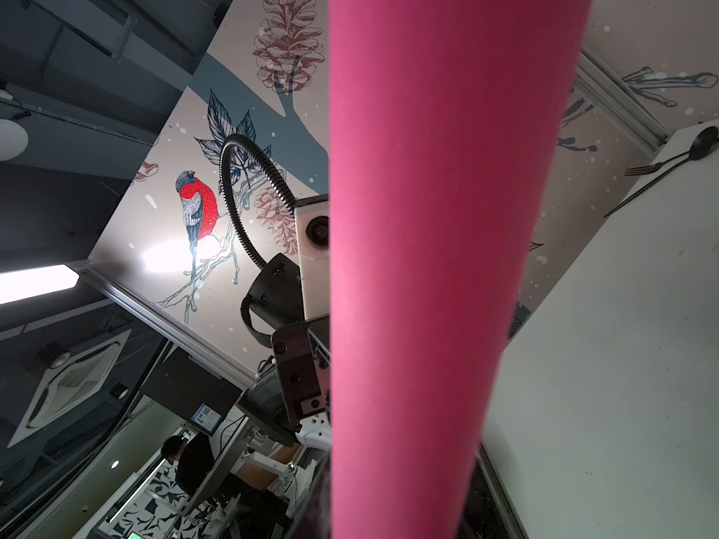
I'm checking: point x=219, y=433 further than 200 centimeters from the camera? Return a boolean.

false

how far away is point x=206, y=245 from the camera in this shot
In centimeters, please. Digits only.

78.2

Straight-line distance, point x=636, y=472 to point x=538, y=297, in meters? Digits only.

0.458

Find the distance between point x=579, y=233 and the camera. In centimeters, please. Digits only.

71.8

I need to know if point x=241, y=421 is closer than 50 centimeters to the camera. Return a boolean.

false

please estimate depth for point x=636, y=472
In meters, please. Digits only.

0.337

